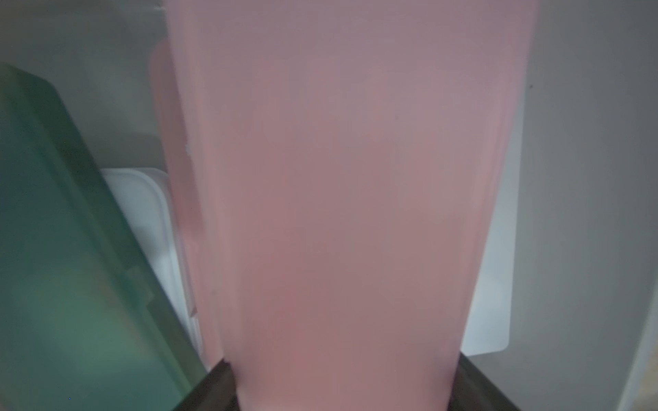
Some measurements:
Q: What's the range from the camera to the point at x=162, y=358? I need it in inches. Just the number.
A: 5.2
Q: Distance of the point at x=289, y=390 from the lens? I need it in inches. Just the number.
A: 2.7
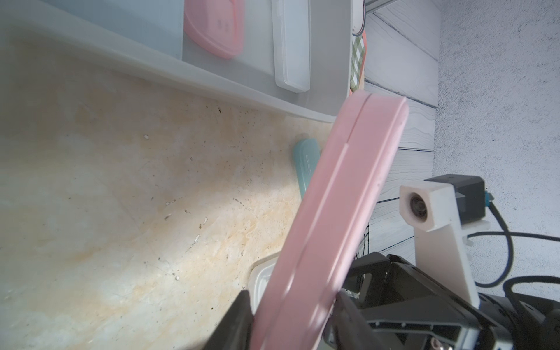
Q: What's the range from the camera to the point at x=145, y=231? I need it in inches. Just the number.
A: 7.2
Q: Distance of the point at x=276, y=330 from the lens? I need it in inches. Just the number.
A: 3.2
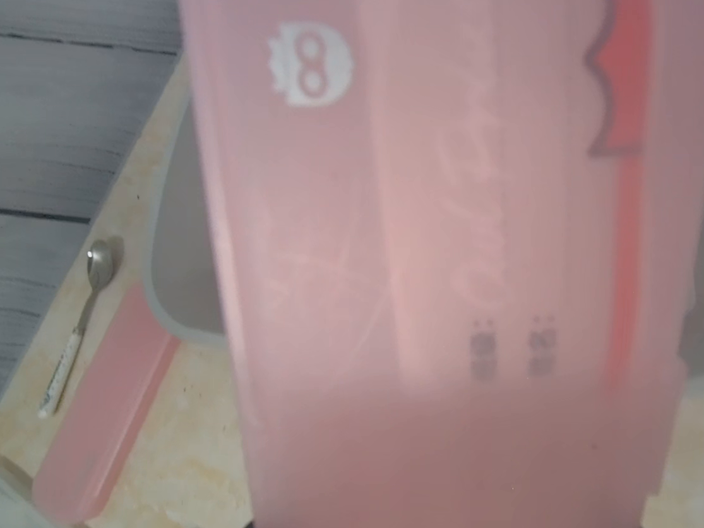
Q: What's the range from the camera to the point at x=16, y=289? I need it in inches. Just the number.
A: 22.9
Q: Distance of the point at x=139, y=521 from the lens? I need it in inches. Just the number.
A: 16.5
